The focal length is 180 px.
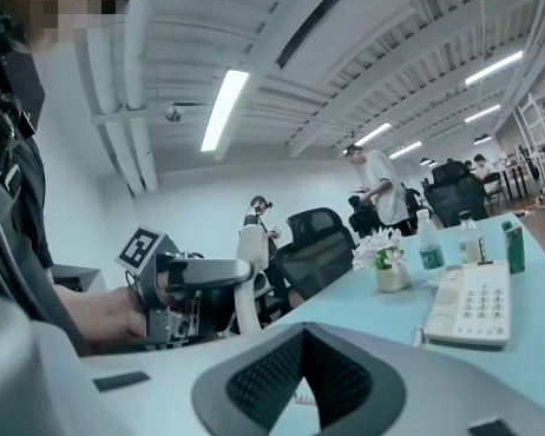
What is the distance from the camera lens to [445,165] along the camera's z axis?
0.98 metres

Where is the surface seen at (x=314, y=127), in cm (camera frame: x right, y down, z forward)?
(73.2, -170.4, 309.9)

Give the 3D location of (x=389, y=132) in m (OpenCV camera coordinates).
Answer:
(3.124, -2.452, 4.013)

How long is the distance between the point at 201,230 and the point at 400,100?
469.2cm

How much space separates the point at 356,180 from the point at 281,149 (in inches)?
84.35

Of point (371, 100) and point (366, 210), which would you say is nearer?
point (366, 210)

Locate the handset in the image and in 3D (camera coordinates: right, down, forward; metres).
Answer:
(249, 273), at (-0.026, 0.061, 0.192)

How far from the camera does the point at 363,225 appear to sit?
2580mm

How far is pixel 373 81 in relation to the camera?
2017 mm

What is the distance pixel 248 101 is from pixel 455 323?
98.72 inches

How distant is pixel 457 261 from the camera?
39.0cm

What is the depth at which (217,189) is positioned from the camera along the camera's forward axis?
118.91 inches

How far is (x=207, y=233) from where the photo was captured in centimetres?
277.2

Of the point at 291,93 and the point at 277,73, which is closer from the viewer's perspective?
the point at 277,73

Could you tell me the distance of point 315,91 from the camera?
8.067 ft

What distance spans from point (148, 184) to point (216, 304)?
114.17 inches

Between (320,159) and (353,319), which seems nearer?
(353,319)

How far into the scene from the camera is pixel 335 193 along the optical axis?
387.7 cm
